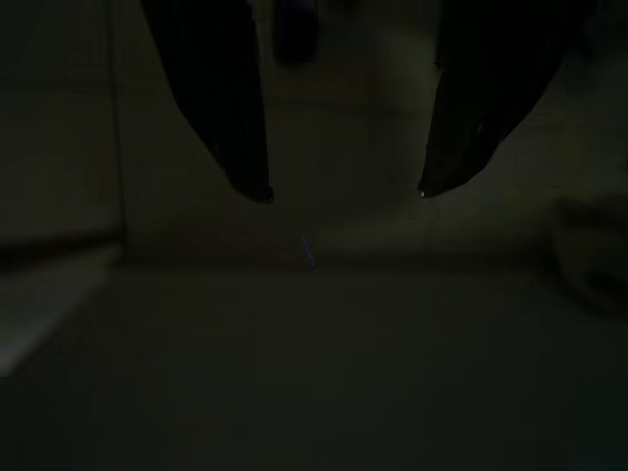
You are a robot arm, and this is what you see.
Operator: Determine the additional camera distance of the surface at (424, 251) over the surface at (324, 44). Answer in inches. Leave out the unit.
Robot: 7.3
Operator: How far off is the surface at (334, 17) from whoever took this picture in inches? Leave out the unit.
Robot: 24.9
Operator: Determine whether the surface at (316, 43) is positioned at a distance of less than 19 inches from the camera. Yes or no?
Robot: No
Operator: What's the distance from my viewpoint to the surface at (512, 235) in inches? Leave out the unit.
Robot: 33.7
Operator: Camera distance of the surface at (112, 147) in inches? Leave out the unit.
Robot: 25.6
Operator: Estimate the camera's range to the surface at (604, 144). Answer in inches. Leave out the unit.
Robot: 32.9
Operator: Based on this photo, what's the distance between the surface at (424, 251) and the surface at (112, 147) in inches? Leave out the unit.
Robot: 24.5
